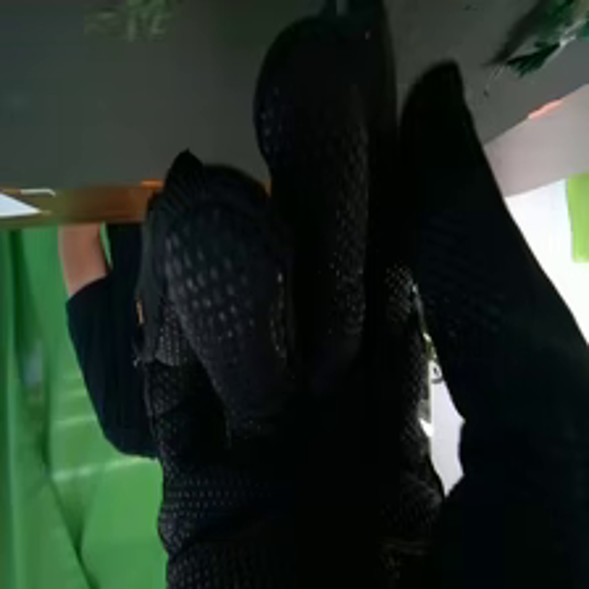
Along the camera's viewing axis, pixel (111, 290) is 70.6 cm out.
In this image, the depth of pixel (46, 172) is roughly 22.0 cm.
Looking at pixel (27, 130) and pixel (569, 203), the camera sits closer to pixel (27, 130).
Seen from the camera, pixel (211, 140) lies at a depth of 20.4 cm.
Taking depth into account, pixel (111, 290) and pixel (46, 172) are 55.1 cm apart.
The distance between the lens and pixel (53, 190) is 25.5 cm.
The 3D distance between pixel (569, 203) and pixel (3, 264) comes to 253.9 cm.
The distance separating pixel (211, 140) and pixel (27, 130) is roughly 10.2 cm.
